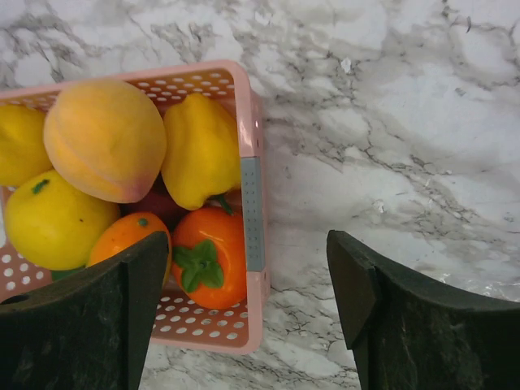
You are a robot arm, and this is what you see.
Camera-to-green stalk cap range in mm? Approximately 255 mm.
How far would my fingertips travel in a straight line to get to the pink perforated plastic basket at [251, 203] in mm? Approximately 68 mm.
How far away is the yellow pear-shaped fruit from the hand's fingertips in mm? Approximately 108 mm.
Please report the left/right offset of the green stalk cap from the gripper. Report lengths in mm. 34 mm left.
